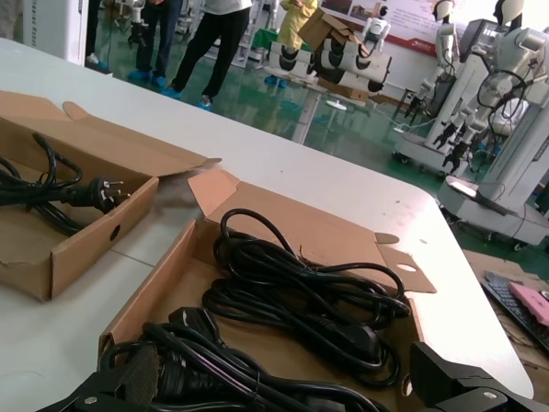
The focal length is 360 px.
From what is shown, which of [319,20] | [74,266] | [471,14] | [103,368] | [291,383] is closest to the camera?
[103,368]

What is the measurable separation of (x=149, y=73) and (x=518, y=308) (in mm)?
2805

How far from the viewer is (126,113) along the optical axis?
0.703 metres

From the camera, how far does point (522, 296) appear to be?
107.7cm

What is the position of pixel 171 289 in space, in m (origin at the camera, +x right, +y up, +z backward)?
(-0.100, -0.081, -0.348)

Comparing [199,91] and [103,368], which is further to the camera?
[199,91]

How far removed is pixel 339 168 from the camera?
0.788 m

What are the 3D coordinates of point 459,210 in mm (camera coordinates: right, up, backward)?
(1114, -25, -2170)

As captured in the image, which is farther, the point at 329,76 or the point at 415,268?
the point at 329,76

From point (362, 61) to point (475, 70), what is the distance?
1.594 metres

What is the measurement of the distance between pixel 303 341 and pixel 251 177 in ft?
1.107

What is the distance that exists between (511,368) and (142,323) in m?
0.398

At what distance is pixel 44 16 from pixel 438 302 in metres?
2.151

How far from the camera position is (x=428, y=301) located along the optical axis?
1.529ft

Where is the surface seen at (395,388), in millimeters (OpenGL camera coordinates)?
(108, -163, -321)

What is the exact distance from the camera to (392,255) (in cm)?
49.8

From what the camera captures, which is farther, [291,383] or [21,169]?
[21,169]

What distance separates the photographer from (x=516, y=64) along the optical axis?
2.099 metres

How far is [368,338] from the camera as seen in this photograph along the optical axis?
1.029ft

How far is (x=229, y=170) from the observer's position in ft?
2.042

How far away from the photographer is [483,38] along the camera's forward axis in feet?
12.011

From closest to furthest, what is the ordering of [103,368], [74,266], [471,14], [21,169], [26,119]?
[103,368] < [74,266] < [21,169] < [26,119] < [471,14]

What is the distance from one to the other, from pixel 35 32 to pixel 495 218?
274.7 cm
